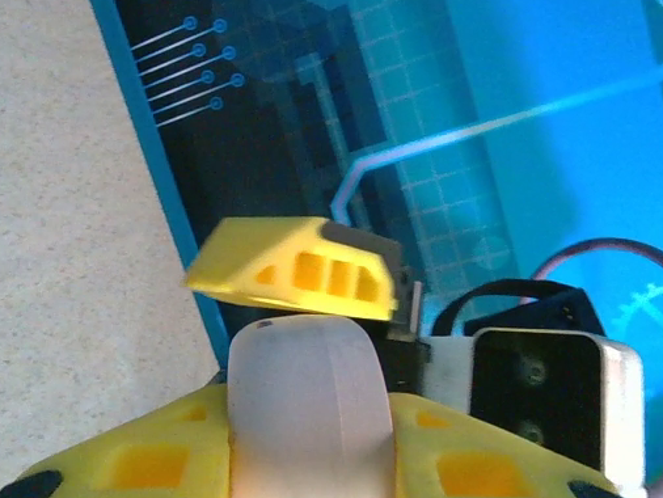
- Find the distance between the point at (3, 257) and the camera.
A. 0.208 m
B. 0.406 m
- B.
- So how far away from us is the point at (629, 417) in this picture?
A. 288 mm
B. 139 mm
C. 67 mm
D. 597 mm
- B.
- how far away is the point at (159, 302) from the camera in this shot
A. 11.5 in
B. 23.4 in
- B.
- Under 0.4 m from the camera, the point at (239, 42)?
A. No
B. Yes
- A.
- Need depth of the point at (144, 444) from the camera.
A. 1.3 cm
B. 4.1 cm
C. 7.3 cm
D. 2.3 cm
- C.
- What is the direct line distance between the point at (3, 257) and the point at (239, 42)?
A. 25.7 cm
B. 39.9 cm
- B.
